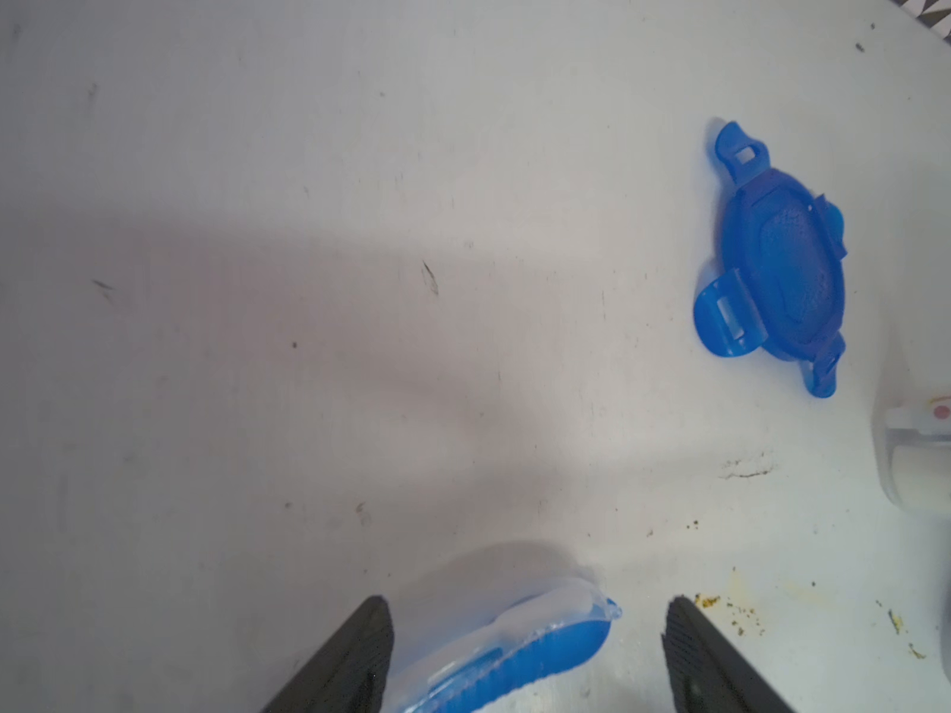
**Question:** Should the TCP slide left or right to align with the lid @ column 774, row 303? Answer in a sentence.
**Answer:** To grasp the lid @ column 774, row 303, the jaws have to slide right.

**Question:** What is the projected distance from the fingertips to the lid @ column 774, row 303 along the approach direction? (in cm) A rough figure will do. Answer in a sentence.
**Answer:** The along-axis distance from the fingertips to the lid @ column 774, row 303 works out to 12 cm.

